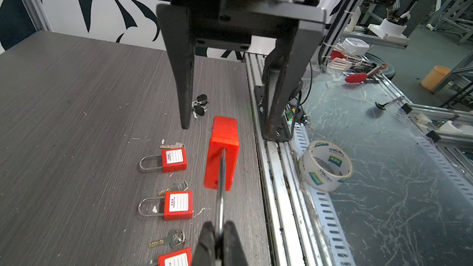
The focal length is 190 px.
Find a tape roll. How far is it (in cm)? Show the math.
Location: (316, 171)
Opposite edges: (310, 184), (340, 148)
Size in pixels = sqrt((340 - 310)**2 + (184 - 148)**2) = 47 px
True size ~ 10.0 cm
Depth = focal length * true size / size in pixels = 190 * 10.0 / 47 = 40.4 cm
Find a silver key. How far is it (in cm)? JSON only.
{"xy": [174, 238], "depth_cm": 29.7}
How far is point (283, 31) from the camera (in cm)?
13.9
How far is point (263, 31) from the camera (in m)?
0.144
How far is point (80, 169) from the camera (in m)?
0.348
